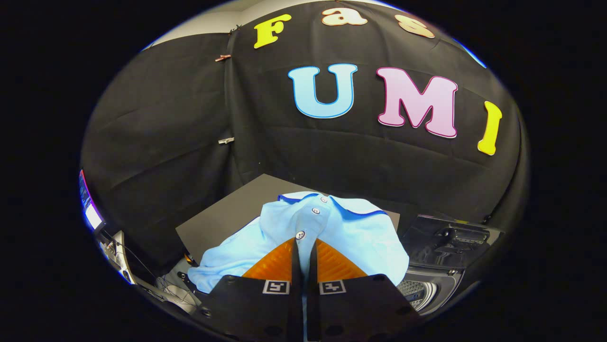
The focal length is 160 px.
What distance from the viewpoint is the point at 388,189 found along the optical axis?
2.290 feet

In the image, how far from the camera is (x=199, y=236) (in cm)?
24.7

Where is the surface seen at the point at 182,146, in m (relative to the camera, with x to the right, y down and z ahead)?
(-0.673, -0.194, 0.617)

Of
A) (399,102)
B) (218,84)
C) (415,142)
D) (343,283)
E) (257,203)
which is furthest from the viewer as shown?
(218,84)

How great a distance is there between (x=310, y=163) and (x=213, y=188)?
0.647 metres

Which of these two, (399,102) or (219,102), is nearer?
(399,102)

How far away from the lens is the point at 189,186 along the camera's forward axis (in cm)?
73.0

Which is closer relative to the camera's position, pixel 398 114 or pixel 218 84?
pixel 398 114

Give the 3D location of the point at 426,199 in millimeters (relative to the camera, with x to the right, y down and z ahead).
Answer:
(601, 126, 614)

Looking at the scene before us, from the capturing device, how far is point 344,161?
729 mm

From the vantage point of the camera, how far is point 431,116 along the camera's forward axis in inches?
16.99

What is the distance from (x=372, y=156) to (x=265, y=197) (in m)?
0.521

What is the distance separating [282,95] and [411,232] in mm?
1135

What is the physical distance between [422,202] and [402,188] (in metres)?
0.150

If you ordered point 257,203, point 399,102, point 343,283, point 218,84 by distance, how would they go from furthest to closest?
point 218,84
point 399,102
point 257,203
point 343,283

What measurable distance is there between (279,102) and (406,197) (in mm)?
838

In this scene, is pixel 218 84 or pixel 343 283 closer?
pixel 343 283

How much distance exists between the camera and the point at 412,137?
1.721 ft

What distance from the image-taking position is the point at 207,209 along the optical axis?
317mm

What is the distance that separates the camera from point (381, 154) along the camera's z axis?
631 mm

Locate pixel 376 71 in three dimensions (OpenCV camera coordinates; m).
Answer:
(0.281, -0.494, 0.439)

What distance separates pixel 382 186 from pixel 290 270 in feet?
2.385

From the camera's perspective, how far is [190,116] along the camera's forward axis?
1.944 feet
